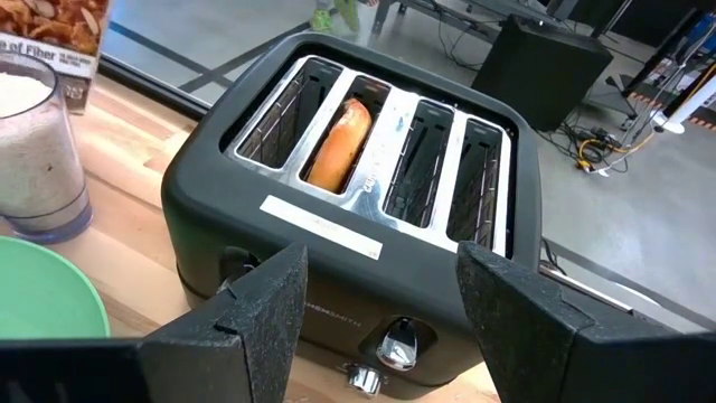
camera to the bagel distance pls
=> about 26.1 centimeters
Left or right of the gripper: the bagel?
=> left
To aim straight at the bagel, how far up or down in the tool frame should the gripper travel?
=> up: 0.3 centimeters
